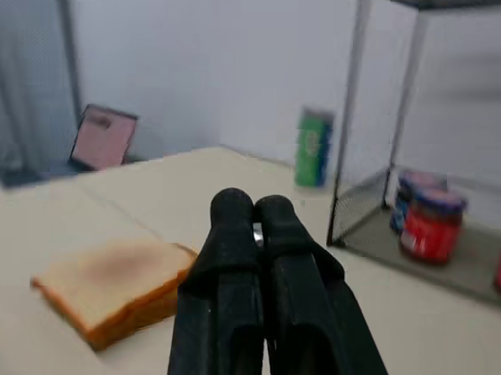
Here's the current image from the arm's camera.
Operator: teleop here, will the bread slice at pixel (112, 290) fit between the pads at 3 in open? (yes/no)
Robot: no
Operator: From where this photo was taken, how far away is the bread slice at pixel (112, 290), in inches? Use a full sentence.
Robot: Measured from the camera, the bread slice at pixel (112, 290) is 11.9 in away.
